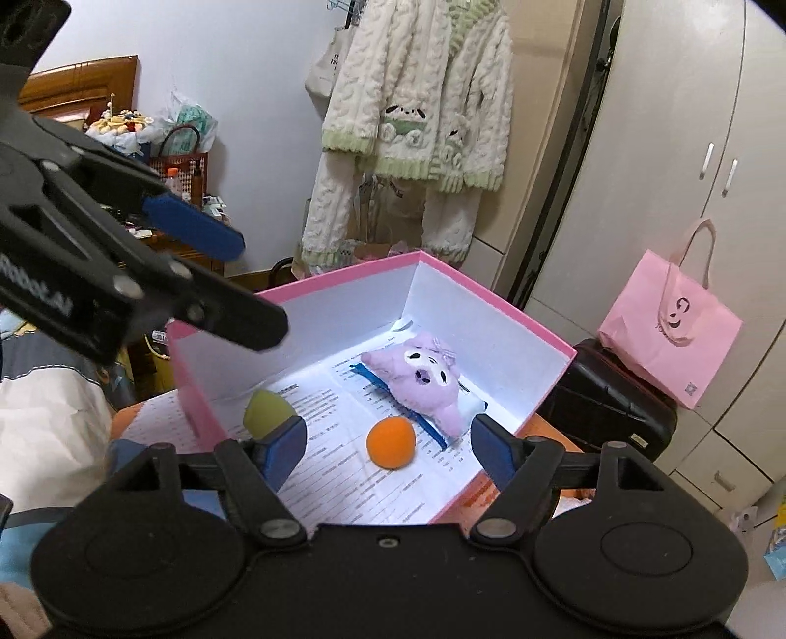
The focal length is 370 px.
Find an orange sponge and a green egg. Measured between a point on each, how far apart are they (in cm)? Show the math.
Orange sponge: at (391, 438), depth ≈ 28.7 cm
Green egg: at (268, 409), depth ≈ 28.1 cm
Gap in the image plane ≈ 10.1 cm
Depth gap = 28.7 − 28.1 = 0.6 cm
Total distance = √(gap in the image plane² + depth gap²) = √(10.1² + 0.6²) = 10.1 cm
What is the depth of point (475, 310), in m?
0.38
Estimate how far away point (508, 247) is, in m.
1.16
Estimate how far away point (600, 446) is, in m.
0.76
